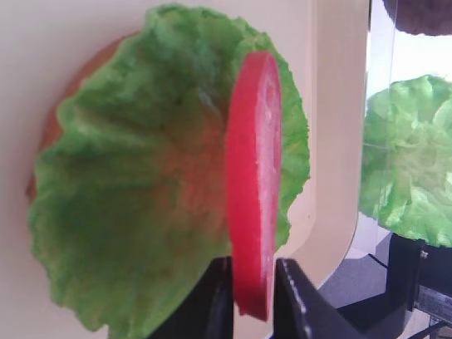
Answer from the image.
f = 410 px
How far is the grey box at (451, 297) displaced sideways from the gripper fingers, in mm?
About 214 mm right.
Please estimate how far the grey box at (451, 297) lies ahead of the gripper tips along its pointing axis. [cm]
Approx. 26 cm.
